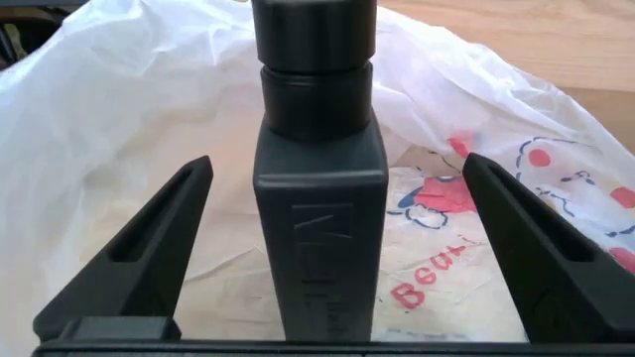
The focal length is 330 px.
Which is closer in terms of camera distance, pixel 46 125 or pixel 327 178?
pixel 327 178

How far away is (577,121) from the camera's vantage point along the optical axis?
17.5 centimetres

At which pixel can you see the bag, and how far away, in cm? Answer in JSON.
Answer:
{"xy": [130, 129], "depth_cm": 15.1}

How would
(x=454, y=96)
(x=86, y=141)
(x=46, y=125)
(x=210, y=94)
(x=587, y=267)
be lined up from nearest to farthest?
(x=587, y=267), (x=46, y=125), (x=86, y=141), (x=210, y=94), (x=454, y=96)

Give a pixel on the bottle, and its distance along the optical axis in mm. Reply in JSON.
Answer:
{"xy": [317, 198], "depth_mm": 80}

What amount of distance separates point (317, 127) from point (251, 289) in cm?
11.7

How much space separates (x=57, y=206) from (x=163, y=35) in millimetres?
82

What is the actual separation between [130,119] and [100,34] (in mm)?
40

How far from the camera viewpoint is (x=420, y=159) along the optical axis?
0.240m

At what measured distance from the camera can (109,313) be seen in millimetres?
62

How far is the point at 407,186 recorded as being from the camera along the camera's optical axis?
0.232 meters

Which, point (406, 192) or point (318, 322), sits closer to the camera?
point (318, 322)

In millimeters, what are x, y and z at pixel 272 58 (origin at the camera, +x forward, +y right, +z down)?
(79, -11, -29)

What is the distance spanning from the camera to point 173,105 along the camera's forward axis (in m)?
0.167

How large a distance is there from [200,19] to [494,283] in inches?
7.80

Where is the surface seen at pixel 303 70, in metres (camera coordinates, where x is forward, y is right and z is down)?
(0.077, -0.003, -0.026)

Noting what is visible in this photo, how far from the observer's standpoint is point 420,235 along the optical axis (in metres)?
0.198

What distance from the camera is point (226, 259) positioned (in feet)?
0.610

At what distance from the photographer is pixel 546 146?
187mm
